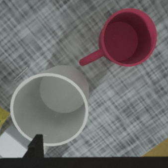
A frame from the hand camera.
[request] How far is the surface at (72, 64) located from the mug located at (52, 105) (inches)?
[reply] 3.1 in
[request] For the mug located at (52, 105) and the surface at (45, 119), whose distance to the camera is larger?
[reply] the mug located at (52, 105)
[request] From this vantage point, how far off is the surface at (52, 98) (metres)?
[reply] 0.290 m
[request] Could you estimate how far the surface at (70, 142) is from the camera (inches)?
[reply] 12.2 in
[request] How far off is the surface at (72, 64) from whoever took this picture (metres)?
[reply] 0.282 m
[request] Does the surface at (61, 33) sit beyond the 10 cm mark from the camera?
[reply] yes
